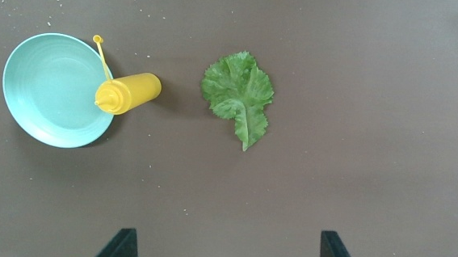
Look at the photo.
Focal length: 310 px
The separation between the fingertips and the yellow bottle measures 31.4 cm.
To point straight at the lettuce, the robot's hand shifts in its camera picture up.
The lettuce lies ahead of the gripper tips, along the gripper axis, by 39.0 cm.
